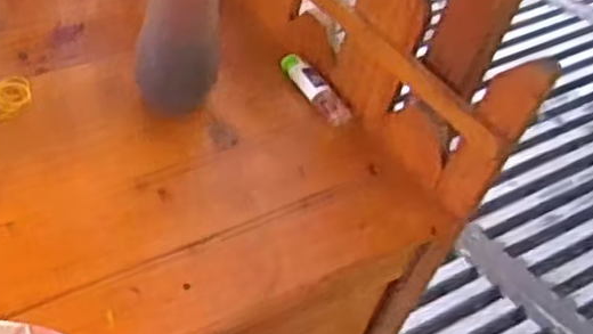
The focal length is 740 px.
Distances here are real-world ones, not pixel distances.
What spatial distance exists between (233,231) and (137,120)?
130mm

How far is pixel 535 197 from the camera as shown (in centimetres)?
175.9

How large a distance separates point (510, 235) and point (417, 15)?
124.1cm

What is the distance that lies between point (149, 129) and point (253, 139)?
83mm

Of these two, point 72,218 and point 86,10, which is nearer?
point 72,218

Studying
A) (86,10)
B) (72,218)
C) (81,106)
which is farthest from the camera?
(86,10)

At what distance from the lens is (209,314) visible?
0.478 m

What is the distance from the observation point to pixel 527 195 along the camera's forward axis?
1768mm

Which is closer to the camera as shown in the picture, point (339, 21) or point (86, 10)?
point (339, 21)

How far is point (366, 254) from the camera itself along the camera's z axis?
544mm

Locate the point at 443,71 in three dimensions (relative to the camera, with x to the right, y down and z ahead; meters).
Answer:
(0.097, -0.067, 0.543)

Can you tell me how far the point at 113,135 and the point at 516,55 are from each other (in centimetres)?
195.2

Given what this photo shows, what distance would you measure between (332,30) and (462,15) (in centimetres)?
12.6

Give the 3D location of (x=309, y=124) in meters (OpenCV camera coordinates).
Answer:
(0.008, -0.034, 0.613)

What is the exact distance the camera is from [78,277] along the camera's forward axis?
47.3 cm

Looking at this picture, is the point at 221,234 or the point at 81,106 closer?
the point at 221,234

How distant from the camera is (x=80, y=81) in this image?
0.603m

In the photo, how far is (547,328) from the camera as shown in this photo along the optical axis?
4.882ft

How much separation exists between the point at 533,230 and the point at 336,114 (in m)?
1.190

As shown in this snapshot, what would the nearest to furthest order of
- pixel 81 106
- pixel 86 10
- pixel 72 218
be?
pixel 72 218 < pixel 81 106 < pixel 86 10

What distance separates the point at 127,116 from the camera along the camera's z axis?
58.6cm

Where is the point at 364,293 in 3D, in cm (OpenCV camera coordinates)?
(4.7, 9.5, 57.9)

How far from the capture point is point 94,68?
2.016 ft
